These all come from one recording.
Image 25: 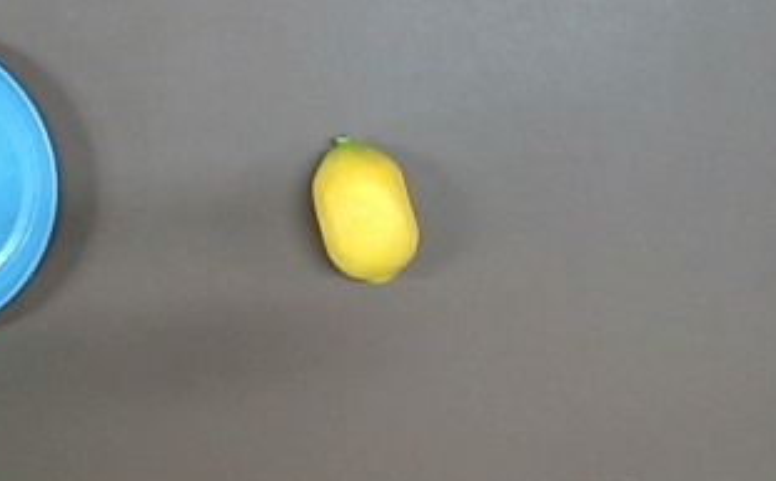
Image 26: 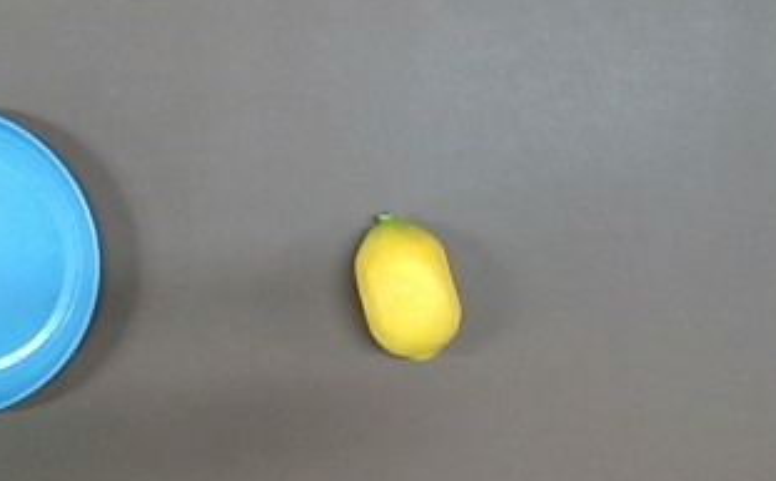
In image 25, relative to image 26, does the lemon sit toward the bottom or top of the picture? Top.
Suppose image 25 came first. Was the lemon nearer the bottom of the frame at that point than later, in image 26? No.
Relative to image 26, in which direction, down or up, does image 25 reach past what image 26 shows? Down.
